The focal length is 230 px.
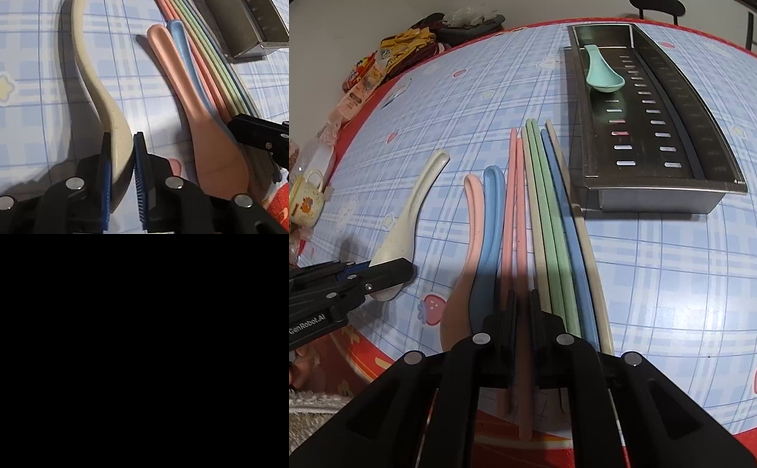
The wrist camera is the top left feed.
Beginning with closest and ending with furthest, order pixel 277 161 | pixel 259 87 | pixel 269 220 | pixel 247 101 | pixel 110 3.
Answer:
1. pixel 269 220
2. pixel 277 161
3. pixel 110 3
4. pixel 247 101
5. pixel 259 87

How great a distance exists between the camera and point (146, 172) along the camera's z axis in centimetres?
9.1

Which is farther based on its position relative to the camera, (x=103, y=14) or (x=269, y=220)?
(x=103, y=14)

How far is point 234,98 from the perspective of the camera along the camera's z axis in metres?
0.188

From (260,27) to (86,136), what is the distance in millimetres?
251

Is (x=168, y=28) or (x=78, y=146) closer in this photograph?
(x=78, y=146)

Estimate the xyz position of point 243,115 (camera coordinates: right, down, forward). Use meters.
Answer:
(0.082, 0.001, 0.175)

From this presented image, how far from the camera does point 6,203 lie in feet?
0.211

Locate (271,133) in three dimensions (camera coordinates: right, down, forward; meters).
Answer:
(0.093, 0.015, 0.147)

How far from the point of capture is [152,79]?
16.0 cm

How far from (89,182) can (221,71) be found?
0.499 ft

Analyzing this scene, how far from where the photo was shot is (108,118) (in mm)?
118

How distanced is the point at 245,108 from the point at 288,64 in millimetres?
163

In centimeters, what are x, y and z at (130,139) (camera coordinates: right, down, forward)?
(-0.7, 1.2, 11.6)

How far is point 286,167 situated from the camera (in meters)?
0.123

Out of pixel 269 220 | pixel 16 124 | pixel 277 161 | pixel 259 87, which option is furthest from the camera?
pixel 259 87

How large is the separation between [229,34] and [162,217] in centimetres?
19.4

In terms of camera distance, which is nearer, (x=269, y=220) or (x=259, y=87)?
(x=269, y=220)

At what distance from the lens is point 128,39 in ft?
0.520

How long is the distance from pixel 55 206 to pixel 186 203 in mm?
44

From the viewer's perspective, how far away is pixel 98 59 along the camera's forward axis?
144 mm

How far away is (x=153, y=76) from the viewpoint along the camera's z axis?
0.529 ft

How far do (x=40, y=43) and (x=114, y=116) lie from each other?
0.068 m
